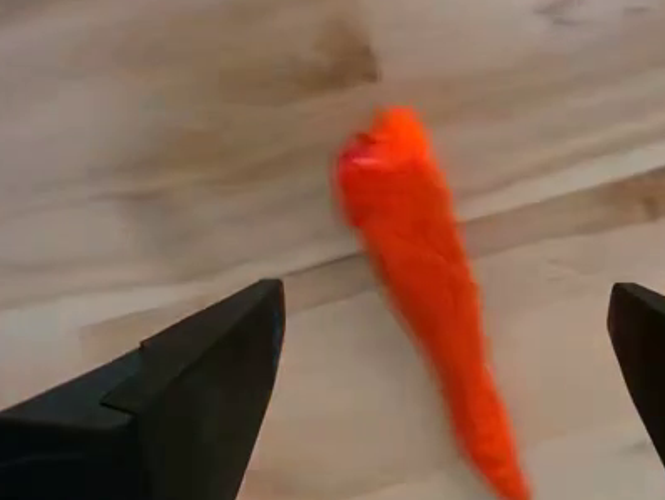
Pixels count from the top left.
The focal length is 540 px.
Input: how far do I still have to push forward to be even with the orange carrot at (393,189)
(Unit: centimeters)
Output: 3.7 centimeters
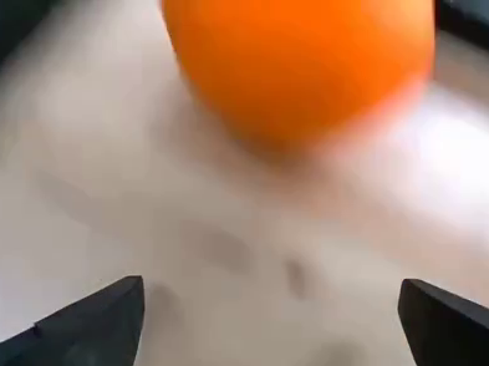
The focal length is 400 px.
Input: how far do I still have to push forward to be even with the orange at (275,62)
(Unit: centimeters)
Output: 0.7 centimeters
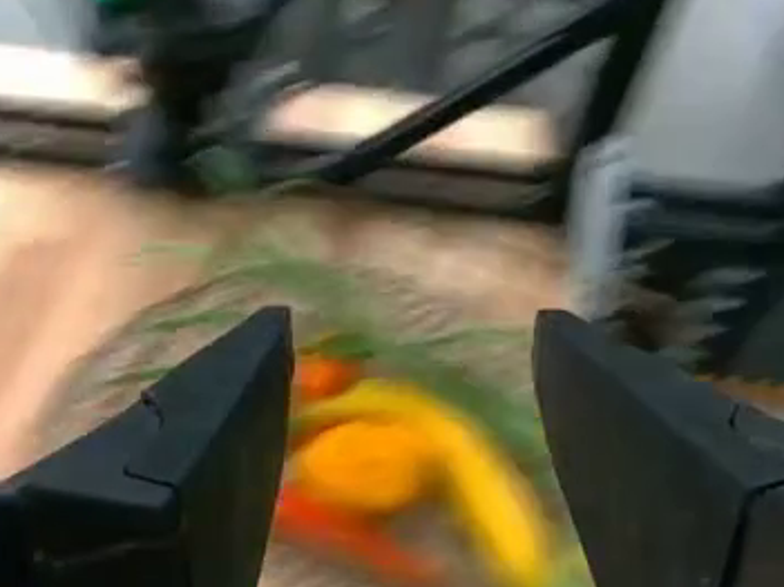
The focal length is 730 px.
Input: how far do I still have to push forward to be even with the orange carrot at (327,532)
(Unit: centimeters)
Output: 24.7 centimeters
